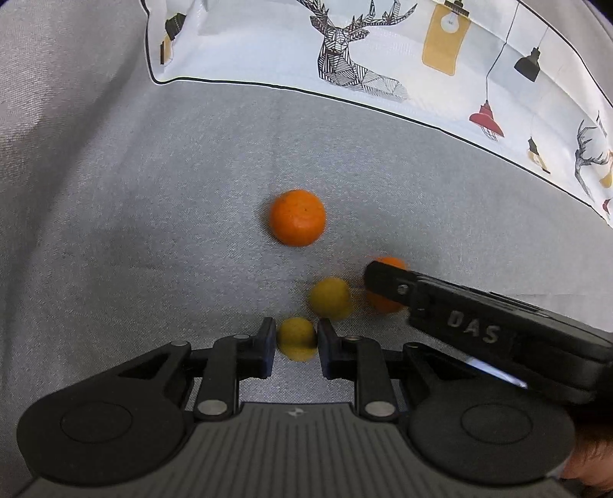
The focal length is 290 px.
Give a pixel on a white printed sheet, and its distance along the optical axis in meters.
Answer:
(383, 46), 0.304 meters

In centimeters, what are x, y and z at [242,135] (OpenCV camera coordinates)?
(-5.0, -10.5, 23.3)

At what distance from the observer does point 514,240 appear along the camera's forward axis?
10.61 inches

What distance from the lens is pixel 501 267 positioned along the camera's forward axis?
250mm

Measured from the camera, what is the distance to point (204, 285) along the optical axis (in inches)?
7.17

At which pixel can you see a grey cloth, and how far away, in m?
[153,230], 0.188 m

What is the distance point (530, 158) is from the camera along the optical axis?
0.354 m

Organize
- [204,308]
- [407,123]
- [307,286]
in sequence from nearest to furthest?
[204,308]
[307,286]
[407,123]

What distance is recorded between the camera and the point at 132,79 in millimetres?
199

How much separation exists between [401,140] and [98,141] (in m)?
0.297

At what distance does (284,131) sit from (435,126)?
0.667 ft

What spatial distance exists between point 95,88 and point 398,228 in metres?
0.268

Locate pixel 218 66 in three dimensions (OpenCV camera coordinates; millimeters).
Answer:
(-91, -214, 264)

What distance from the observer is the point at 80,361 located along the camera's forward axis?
142 millimetres

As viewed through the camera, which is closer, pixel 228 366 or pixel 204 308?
pixel 228 366

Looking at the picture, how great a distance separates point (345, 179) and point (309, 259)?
84 millimetres

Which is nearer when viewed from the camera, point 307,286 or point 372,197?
point 307,286

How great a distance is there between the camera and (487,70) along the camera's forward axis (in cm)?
31.1

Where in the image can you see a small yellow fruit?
[296, 338]

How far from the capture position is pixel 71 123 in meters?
0.125
